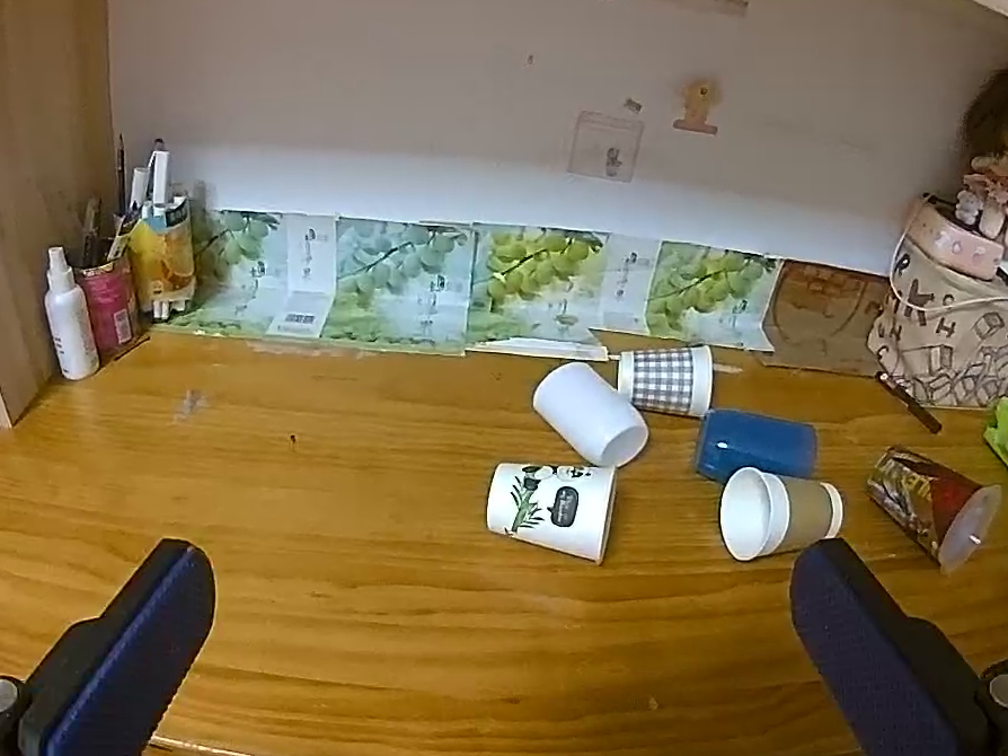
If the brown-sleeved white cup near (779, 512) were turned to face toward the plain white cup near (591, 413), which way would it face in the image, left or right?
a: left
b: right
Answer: a: left
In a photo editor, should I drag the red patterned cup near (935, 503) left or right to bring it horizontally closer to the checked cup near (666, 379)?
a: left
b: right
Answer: a: left
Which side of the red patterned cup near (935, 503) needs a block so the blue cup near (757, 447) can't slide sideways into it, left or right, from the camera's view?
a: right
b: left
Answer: b: left
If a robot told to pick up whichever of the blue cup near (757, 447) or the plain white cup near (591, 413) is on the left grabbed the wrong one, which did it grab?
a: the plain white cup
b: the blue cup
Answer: b: the blue cup
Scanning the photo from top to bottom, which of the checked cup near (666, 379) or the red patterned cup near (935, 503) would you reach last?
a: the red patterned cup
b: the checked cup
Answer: a: the red patterned cup
